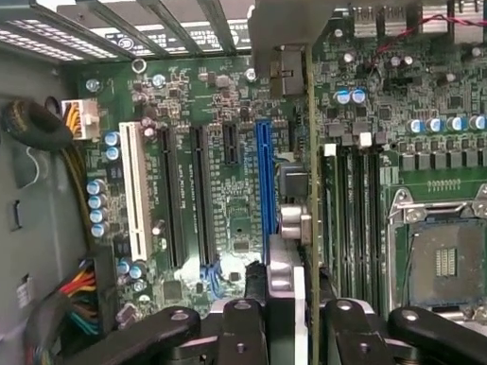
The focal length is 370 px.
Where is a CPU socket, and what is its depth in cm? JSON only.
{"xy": [444, 265], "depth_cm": 24.7}
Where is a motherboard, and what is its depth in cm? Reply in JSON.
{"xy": [193, 147], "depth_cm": 23.2}
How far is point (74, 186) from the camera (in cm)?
23.6
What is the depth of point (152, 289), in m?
0.245
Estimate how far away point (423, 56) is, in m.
0.234
